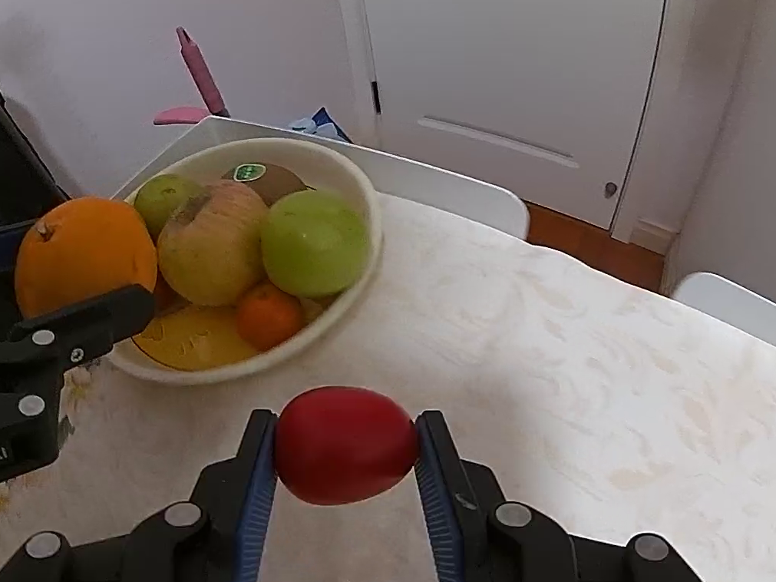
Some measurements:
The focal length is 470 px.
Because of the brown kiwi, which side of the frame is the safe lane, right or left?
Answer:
Right
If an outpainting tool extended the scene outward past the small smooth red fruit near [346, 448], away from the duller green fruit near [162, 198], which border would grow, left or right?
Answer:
Right
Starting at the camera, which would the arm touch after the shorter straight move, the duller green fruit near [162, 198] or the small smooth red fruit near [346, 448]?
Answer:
The small smooth red fruit
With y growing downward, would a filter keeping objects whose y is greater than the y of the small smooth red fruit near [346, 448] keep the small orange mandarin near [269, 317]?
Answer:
No
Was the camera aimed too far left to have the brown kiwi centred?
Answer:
No
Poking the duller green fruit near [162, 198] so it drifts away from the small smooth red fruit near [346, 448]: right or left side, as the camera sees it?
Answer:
Right
